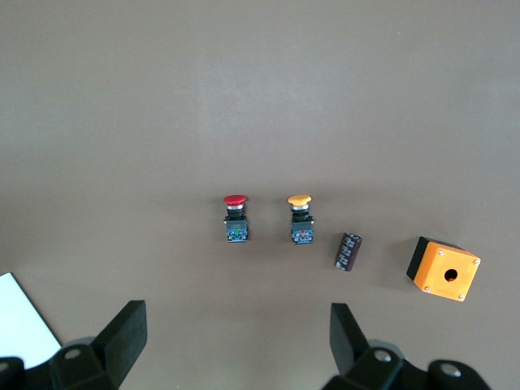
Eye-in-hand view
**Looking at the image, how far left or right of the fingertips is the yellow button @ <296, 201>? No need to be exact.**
Right: 7 cm.

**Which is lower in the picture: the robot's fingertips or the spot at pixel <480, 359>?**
The spot at pixel <480, 359>.

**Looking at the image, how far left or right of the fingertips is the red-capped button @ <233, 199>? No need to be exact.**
Left: 3 cm.

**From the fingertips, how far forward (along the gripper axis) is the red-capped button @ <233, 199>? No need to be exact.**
37 cm.

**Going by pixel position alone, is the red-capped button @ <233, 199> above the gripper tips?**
Yes.

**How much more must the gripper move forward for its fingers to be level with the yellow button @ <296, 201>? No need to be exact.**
36 cm.

